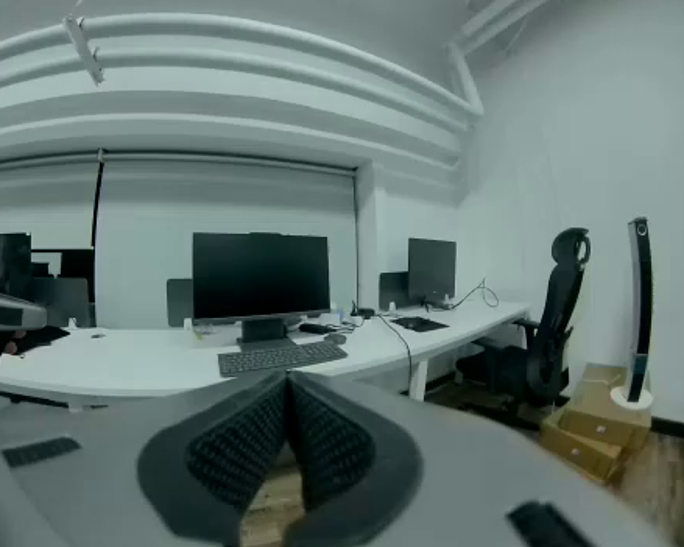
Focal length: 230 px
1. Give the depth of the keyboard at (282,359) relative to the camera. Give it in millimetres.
729mm
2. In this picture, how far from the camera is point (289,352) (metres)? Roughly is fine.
0.77m
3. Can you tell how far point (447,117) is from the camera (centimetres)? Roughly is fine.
149cm
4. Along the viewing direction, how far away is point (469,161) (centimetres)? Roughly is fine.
201cm
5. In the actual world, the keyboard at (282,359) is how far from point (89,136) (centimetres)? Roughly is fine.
156cm
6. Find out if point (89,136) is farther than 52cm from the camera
yes
